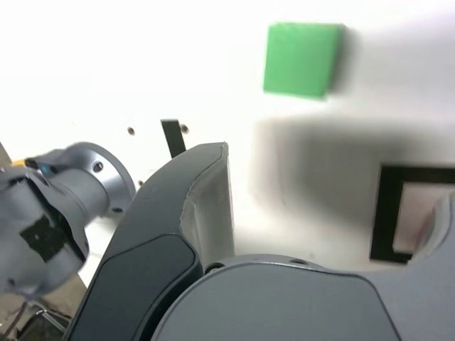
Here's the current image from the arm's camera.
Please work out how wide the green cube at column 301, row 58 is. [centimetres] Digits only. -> 4.0
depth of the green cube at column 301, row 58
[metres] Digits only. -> 0.161
